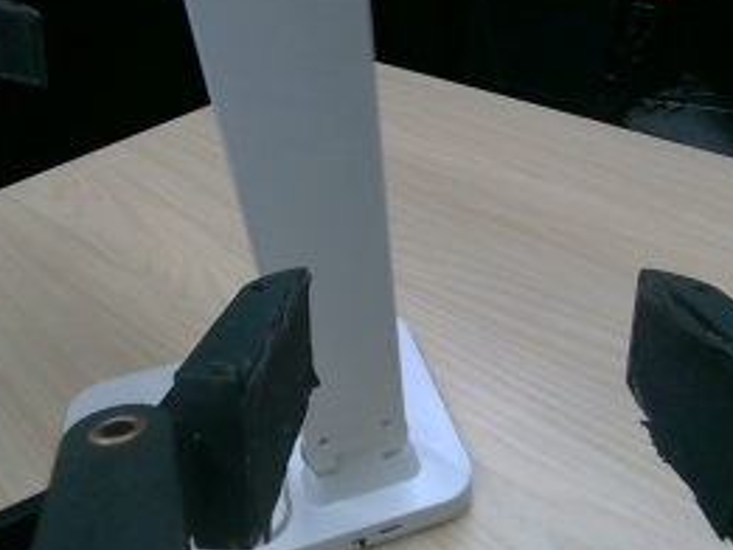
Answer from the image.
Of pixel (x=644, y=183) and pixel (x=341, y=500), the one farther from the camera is pixel (x=644, y=183).
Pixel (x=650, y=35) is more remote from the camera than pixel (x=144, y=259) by 58.1 inches.
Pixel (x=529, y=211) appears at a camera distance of 16.5 inches.
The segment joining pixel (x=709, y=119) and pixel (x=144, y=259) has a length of 73.2 inches.
